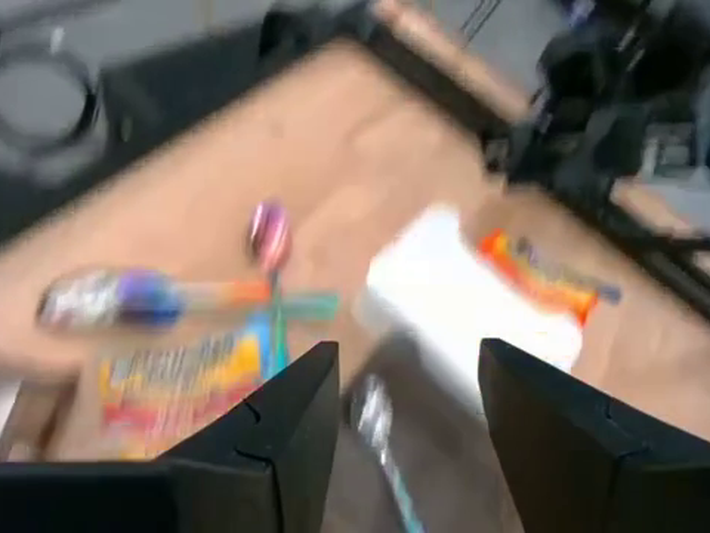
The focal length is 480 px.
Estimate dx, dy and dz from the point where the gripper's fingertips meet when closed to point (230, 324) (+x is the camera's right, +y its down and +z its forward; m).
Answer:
(-0.123, 0.032, 0.319)

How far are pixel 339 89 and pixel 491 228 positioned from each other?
10.59 inches

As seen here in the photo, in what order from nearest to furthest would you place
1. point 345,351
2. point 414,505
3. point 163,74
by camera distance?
1. point 414,505
2. point 345,351
3. point 163,74

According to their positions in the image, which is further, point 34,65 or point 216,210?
point 34,65

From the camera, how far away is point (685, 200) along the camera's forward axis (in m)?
0.770

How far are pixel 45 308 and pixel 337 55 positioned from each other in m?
0.487

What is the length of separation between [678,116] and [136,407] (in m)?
0.439

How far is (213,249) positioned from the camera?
18.10 inches

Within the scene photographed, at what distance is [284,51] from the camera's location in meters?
0.617

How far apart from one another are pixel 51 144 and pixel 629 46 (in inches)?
58.53

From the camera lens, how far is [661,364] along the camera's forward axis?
0.590m

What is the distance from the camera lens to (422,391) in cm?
44.0

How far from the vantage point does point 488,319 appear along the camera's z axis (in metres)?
0.513

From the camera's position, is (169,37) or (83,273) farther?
(169,37)

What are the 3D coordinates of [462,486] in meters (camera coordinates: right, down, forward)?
(0.096, 0.198, 0.426)

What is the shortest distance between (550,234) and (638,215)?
0.160 metres

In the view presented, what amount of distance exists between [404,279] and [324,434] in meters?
0.360

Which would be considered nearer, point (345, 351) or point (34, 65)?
point (345, 351)

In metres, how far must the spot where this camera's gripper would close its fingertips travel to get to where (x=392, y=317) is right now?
0.296

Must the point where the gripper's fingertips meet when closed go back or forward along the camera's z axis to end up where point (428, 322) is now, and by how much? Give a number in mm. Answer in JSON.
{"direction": "forward", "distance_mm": 307}

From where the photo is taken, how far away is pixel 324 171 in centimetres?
55.6

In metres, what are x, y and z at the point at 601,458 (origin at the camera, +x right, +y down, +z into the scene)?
(0.031, 0.024, 0.060)

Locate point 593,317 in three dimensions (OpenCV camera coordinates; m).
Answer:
(0.297, 0.064, 0.589)

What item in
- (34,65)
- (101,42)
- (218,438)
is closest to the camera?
(218,438)

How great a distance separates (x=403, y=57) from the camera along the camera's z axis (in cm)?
69.6

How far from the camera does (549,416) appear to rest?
73 mm

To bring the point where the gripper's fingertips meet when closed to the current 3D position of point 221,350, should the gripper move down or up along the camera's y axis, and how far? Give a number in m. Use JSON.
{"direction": "down", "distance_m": 0.042}
